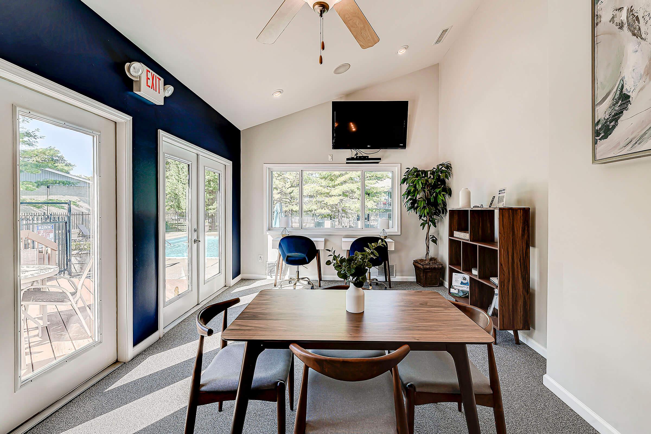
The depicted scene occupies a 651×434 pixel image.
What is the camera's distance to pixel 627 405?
1.42m

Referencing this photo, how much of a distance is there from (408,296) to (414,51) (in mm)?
3644

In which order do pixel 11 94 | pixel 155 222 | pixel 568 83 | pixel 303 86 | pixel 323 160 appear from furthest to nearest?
pixel 323 160, pixel 303 86, pixel 155 222, pixel 568 83, pixel 11 94

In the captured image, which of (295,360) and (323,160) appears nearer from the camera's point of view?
(295,360)

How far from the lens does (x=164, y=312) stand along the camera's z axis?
113 inches

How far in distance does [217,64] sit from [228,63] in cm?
11

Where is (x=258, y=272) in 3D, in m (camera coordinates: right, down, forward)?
(-1.21, 0.99, 5.02)

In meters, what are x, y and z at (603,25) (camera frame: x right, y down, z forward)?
(1.48, -1.02, 1.49)

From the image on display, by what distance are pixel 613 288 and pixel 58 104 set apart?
3436 millimetres

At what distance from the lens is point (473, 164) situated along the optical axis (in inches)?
143

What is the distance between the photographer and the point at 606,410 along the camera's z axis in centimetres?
153

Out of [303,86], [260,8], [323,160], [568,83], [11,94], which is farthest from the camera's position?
[323,160]

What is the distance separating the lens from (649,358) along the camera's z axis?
4.33ft

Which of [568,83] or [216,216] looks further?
[216,216]

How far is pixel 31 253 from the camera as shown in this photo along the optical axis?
1.64 meters

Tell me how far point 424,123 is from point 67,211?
15.6ft

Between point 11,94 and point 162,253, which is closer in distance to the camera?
point 11,94

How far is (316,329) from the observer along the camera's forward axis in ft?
4.30

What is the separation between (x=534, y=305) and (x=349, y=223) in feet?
9.64

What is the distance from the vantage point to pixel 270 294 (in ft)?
6.18

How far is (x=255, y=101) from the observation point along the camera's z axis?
392 cm

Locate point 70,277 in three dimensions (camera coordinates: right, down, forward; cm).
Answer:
(-171, 41, 188)

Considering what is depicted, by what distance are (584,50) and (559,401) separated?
2193mm
